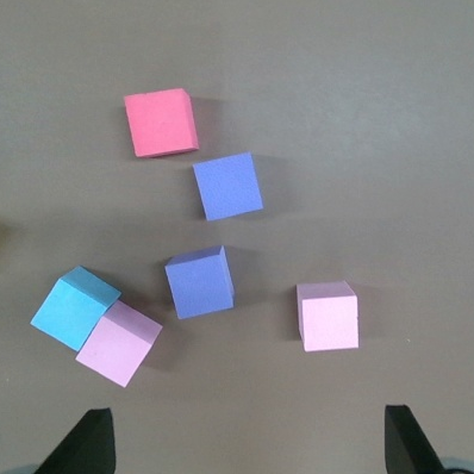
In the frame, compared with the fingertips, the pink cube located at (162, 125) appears higher.
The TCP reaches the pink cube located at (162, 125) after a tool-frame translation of 105 millimetres to the left, 146 millimetres up and 319 millimetres forward.
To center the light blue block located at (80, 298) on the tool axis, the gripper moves 200 millimetres to the left and 33 millimetres down.
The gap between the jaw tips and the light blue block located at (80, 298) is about 385 millimetres.
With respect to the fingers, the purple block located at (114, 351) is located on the left.
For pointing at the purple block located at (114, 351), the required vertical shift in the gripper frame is down.
